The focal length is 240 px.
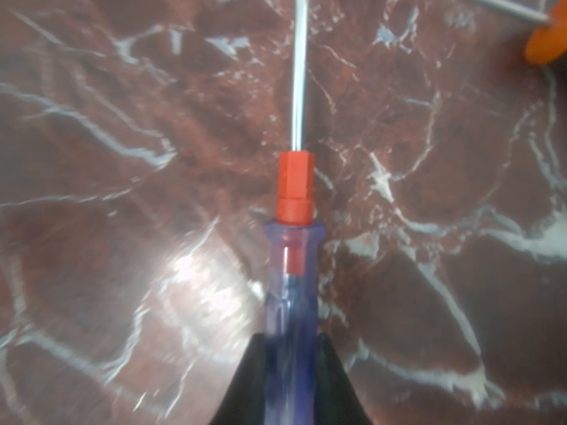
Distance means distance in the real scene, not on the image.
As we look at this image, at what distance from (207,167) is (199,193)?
11mm

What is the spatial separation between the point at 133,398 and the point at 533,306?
17.9 centimetres

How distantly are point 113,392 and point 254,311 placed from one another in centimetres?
8.1

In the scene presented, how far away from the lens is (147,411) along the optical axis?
117 millimetres

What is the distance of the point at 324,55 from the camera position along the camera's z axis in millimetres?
91

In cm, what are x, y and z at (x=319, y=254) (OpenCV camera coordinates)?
(1.5, 1.6, 9.9)

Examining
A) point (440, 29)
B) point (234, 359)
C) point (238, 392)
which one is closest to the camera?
point (238, 392)

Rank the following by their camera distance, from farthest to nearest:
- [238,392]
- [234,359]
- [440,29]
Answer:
[234,359], [440,29], [238,392]

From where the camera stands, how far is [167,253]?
0.107 m

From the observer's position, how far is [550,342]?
0.094 m

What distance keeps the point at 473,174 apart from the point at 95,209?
0.158 meters

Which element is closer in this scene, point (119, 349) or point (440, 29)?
point (440, 29)

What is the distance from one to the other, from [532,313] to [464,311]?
26mm

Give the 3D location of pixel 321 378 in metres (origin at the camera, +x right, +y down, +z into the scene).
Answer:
(0.011, 0.045, 0.070)

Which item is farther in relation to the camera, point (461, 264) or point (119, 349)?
point (119, 349)

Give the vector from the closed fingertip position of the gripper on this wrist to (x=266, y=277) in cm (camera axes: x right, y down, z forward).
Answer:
(-1.0, -2.4, 0.7)

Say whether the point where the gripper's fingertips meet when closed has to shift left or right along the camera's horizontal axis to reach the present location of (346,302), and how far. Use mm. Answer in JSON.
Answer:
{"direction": "right", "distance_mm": 24}

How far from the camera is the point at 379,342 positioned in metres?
0.101

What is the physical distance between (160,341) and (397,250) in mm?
112

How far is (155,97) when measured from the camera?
0.100 m

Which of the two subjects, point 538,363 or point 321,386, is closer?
point 321,386

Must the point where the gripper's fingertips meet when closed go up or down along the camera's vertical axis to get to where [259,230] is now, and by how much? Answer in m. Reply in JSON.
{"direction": "up", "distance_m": 0.043}

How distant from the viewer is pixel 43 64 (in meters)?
0.103

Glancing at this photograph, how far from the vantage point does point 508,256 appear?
0.092 m

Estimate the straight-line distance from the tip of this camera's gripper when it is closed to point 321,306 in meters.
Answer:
0.019

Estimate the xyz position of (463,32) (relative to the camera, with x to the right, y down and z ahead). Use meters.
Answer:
(0.066, -0.061, 0.085)

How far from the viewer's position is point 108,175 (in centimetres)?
10.6
